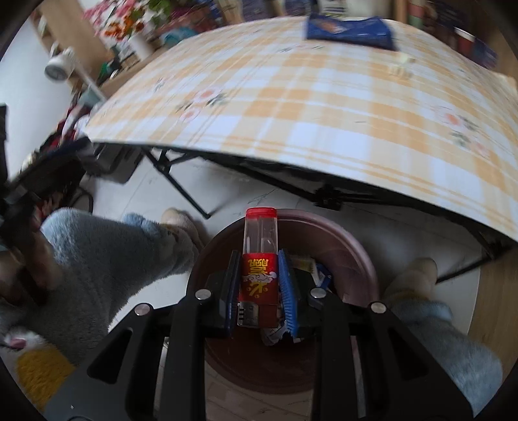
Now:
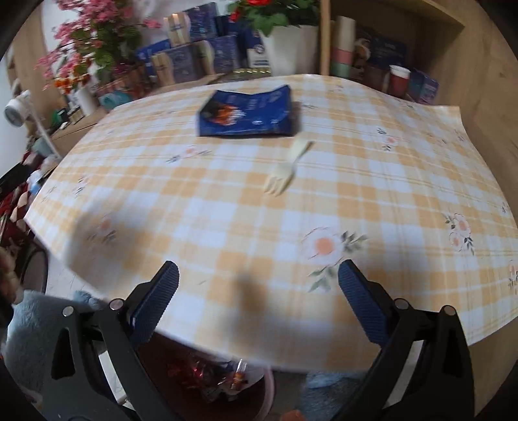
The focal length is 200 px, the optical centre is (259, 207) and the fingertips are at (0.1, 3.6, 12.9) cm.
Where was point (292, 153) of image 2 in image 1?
[401, 59]
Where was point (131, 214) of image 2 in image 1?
[246, 80]
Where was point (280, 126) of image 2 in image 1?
[387, 39]
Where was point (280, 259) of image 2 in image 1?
[425, 117]
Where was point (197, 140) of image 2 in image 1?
[305, 42]
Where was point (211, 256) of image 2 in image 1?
[363, 104]
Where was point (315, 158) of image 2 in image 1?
[421, 68]
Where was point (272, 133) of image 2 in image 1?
[377, 45]
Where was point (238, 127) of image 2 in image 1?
[346, 34]
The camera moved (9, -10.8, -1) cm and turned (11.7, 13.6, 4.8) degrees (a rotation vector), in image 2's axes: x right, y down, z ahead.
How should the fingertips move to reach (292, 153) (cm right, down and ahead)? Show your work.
In image 1: (401, 59)
Lens distortion: too large to triangulate
Estimated depth ≈ 25.7 cm
Right of the camera ≈ 4.5 cm
Down from the camera ≈ -7.2 cm
Offset = (right, down, depth) - fingertips = (4.5, -7.2, 25.7) - (0.1, 3.6, 12.9) = (4.4, -10.8, 12.8) cm
Between the fingers? no
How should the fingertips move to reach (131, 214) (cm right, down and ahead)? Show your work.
In image 1: (246, 80)
Lens distortion: too large to triangulate
Estimated depth ≈ 21.8 cm
Right of the camera ≈ -16.2 cm
Down from the camera ≈ 0.9 cm
Offset = (right, down, depth) - fingertips = (-16.2, 0.9, 21.8) - (0.1, 3.6, 12.9) = (-16.3, -2.7, 8.9) cm
Between the fingers? no
